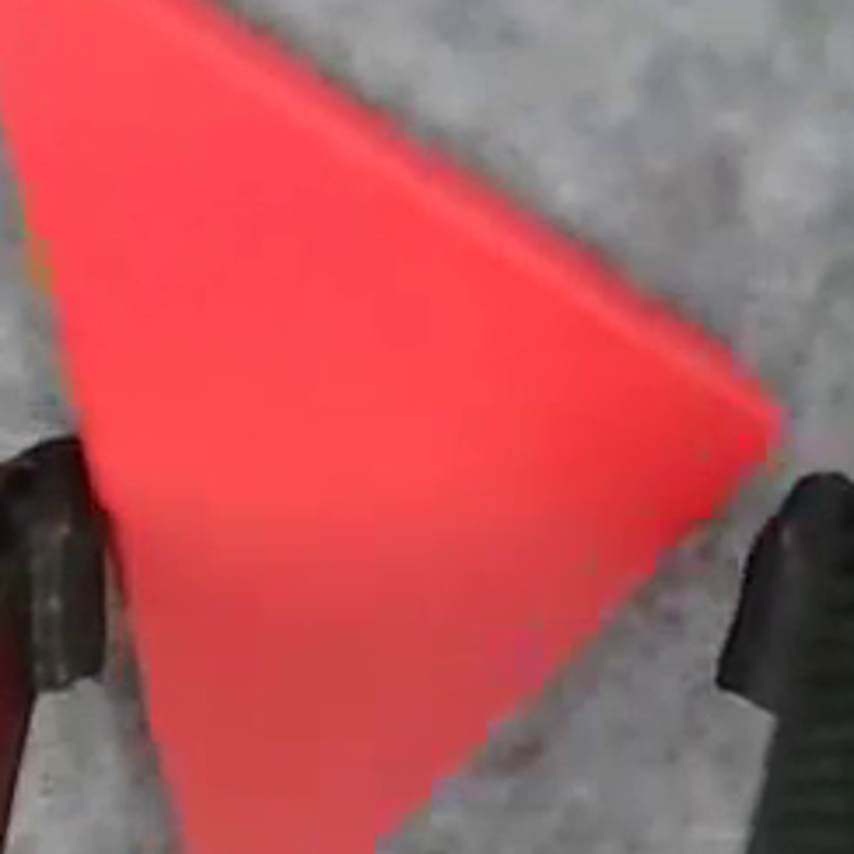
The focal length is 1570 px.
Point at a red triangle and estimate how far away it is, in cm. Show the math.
Position in the image: (397, 439)
Endpoints: (81, 421), (624, 284)
Size in pixels = √((624 - 81)² + (421 - 284)²) = 560 px
Real size ≈ 3.8 cm
Depth = focal length · real size / size in pixels = 1570 · 3.8 / 560 = 10.7 cm
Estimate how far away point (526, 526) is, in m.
0.112
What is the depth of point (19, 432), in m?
0.118
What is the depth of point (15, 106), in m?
0.101
